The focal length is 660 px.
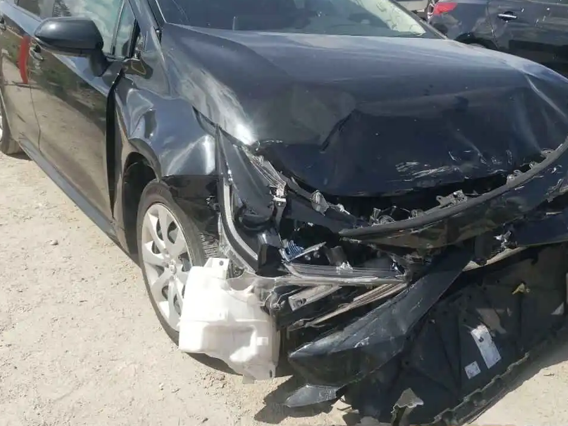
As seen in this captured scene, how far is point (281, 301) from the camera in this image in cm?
227

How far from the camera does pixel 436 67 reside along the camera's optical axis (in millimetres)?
2862

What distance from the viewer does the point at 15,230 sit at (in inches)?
165

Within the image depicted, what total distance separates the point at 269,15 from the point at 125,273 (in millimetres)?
1595

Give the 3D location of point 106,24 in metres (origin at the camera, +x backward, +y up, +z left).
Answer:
(-3.28, 0.94, 0.89)

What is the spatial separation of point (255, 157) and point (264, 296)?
19.2 inches

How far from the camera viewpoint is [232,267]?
2.40 meters

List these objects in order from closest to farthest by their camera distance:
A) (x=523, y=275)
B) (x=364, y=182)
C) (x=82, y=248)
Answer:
(x=364, y=182) < (x=523, y=275) < (x=82, y=248)

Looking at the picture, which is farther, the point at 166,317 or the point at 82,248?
the point at 82,248

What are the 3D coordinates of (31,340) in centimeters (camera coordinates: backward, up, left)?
(-308, -58, 115)

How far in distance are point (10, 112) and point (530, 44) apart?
4738 mm

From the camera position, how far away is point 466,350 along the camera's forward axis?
2.52 meters

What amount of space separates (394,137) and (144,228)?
1233mm

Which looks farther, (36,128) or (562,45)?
(562,45)

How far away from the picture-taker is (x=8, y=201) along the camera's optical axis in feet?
15.0

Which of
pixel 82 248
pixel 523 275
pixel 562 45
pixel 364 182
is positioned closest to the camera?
pixel 364 182

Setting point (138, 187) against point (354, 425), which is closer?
point (354, 425)

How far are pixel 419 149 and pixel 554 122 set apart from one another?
0.80 m

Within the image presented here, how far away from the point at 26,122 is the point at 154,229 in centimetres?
202

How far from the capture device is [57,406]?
2.67 m

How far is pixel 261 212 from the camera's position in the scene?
2.25 meters

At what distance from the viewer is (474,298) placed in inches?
103

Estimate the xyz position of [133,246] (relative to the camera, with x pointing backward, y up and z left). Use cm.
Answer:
(-323, -16, 73)
